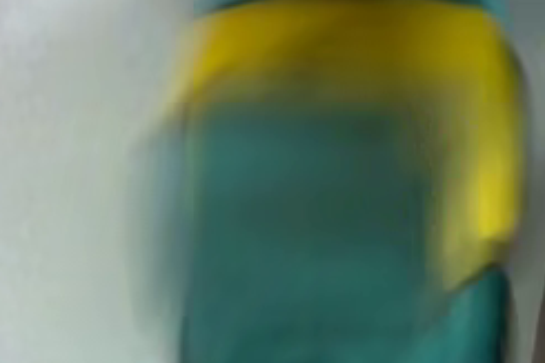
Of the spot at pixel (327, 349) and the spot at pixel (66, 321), the spot at pixel (327, 349) is higher.
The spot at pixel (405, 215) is 3.0 inches above the table.
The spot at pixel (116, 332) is 0.0 inches above the table.
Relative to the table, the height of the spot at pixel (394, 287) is 3.0 inches.
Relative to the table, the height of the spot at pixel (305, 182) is 2.9 inches.
